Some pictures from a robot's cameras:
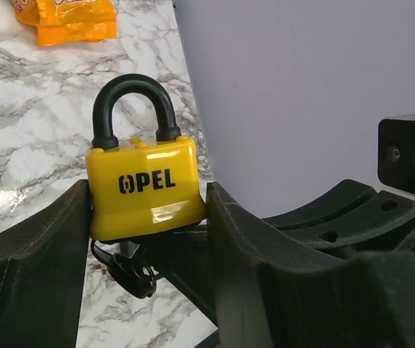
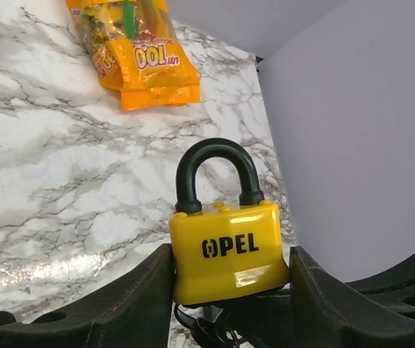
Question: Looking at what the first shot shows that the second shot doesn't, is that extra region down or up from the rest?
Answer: down

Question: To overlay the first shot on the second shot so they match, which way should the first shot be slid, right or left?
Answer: right

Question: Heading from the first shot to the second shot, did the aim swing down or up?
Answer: up

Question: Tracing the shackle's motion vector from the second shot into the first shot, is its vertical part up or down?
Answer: up

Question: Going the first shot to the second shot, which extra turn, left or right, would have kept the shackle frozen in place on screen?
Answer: right

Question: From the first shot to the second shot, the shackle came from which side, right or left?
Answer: left

